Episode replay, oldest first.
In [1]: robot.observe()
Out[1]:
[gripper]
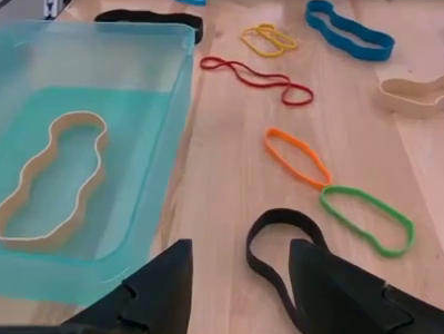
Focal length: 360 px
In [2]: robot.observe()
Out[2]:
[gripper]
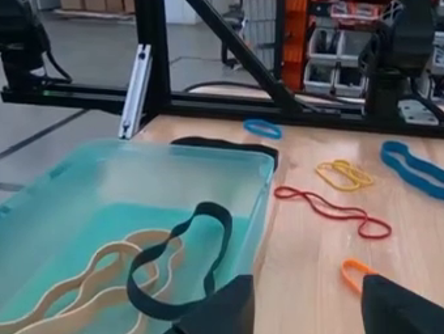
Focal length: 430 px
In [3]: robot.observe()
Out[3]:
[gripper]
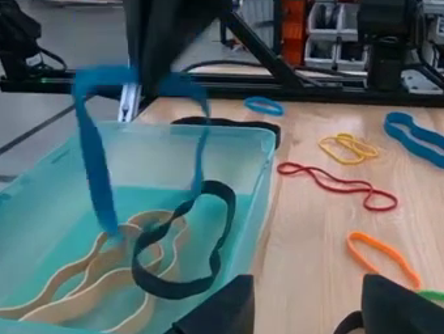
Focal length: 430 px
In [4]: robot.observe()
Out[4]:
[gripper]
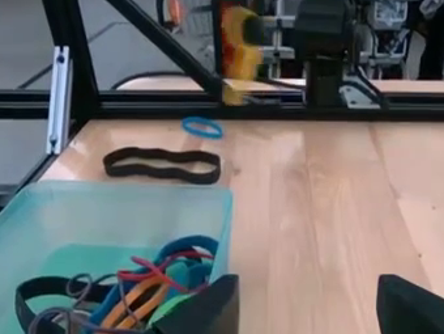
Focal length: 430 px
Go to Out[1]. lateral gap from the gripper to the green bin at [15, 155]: Left by 17.8 centimetres.
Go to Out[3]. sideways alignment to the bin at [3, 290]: Left by 20.1 centimetres.
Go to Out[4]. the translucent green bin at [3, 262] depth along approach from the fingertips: 22.2 centimetres.
